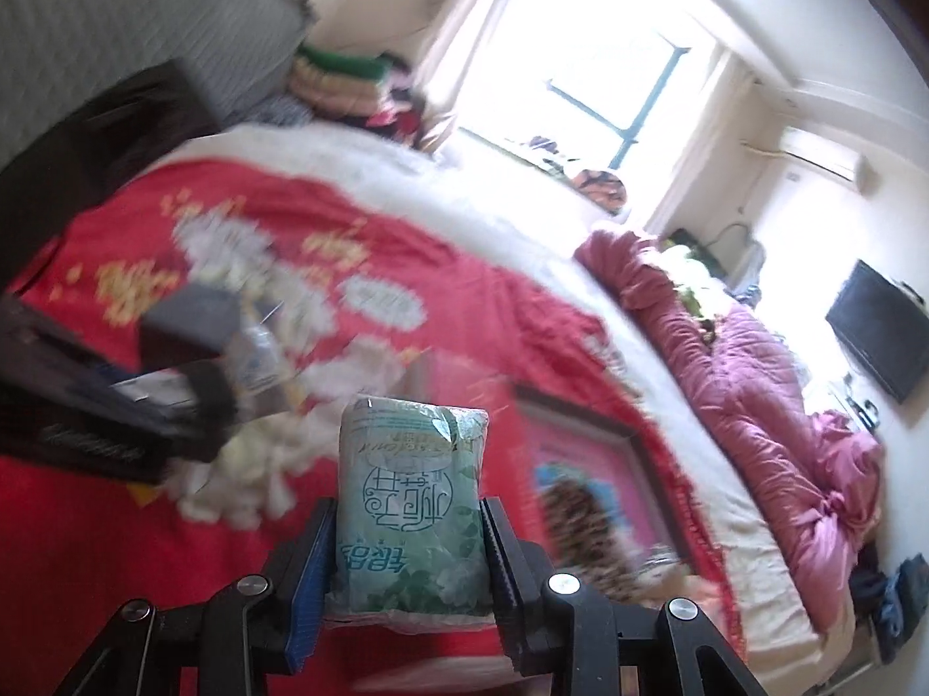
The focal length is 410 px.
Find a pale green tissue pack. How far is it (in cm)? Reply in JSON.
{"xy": [411, 553], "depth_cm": 9.8}
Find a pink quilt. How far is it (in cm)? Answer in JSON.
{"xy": [753, 369], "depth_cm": 71.6}
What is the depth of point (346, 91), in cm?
143.4
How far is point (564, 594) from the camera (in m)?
0.070
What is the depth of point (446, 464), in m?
0.117
